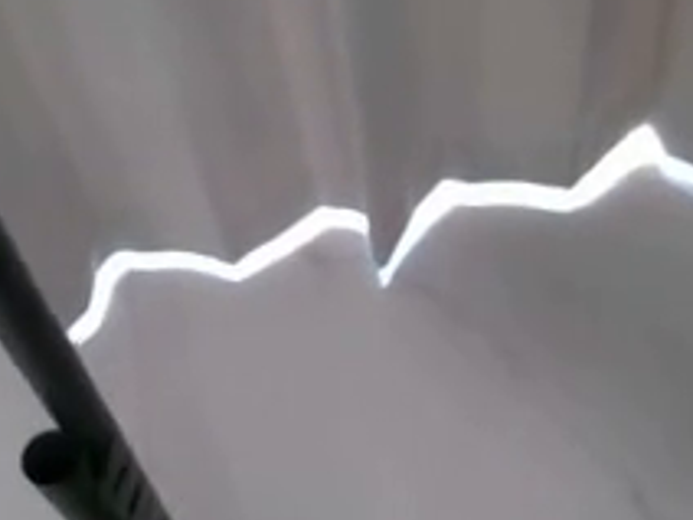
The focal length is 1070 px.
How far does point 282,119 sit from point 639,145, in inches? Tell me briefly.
The estimated distance from point 282,119 to point 639,145 is 18.1 inches.
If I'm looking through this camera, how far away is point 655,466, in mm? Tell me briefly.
In this image, the depth of point 655,466 is roughly 1159 millimeters.
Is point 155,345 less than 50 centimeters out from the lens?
no
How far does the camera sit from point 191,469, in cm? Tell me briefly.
Point 191,469 is at a depth of 118.3 centimeters.
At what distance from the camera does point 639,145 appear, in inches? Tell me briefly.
The camera is separated from point 639,145 by 53.2 inches.
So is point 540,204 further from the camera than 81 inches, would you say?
no
